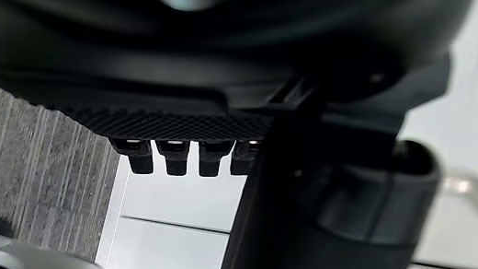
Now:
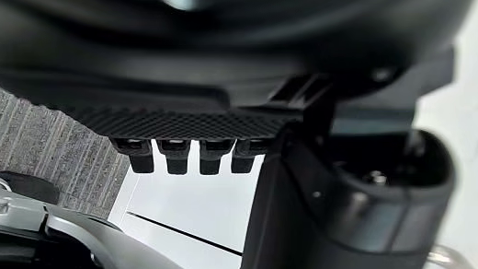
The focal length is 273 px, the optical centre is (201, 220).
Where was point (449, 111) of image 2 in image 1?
hidden
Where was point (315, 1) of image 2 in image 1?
on the gripper
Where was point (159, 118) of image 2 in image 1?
on the gripper
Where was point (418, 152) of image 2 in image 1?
on the gripper
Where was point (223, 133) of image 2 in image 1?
on the gripper
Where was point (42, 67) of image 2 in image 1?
on the gripper
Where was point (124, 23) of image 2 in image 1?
on the gripper
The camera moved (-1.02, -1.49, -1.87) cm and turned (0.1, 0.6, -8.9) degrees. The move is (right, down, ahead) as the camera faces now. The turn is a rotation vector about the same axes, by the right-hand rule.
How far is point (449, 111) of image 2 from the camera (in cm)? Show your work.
Match in image 1: hidden, so can't triangulate
Estimated depth ≈ 17.1 cm
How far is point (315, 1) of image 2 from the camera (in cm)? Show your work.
Match in image 1: it moves with the camera, so can't triangulate
Estimated depth ≈ 3.9 cm
